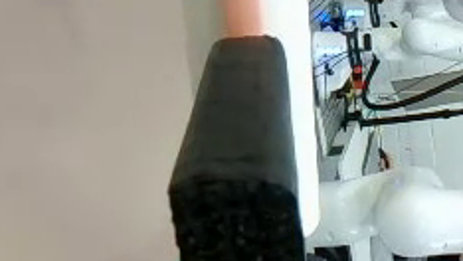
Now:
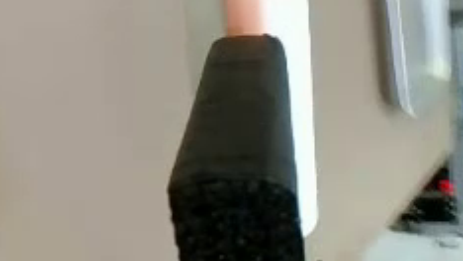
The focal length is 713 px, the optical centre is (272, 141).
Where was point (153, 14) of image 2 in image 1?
out of view
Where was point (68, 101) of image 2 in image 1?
out of view
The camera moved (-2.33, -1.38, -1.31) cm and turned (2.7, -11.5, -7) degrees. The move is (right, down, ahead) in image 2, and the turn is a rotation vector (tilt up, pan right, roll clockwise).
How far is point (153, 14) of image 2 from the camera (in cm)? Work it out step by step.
Match in image 1: out of view, so can't triangulate
Estimated depth ≈ 46.1 cm
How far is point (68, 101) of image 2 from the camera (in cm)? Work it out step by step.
Match in image 1: out of view, so can't triangulate
Estimated depth ≈ 39.0 cm
